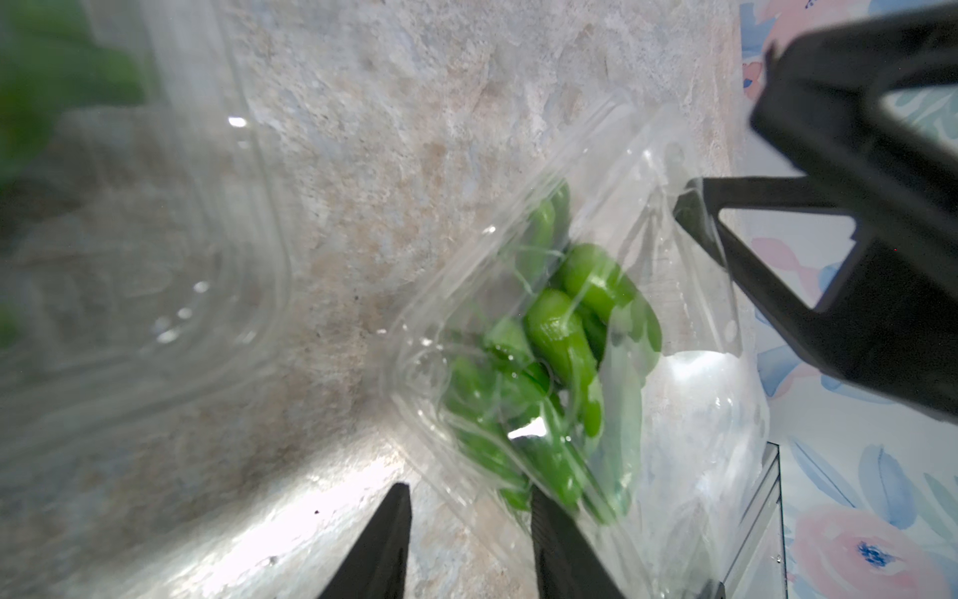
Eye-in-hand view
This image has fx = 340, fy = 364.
jaw alignment to the peppers seen at (563,336): 3.6 centimeters right, then 1.8 centimeters up
the peppers seen at (563,336) depth value: 13.1 centimeters
